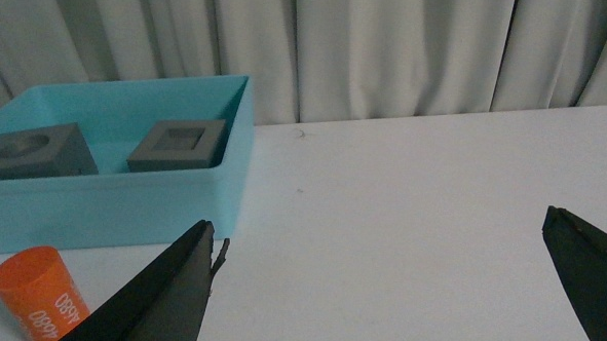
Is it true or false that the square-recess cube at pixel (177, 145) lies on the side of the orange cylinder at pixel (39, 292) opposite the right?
False

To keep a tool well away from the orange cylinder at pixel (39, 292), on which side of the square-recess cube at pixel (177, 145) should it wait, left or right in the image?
Right

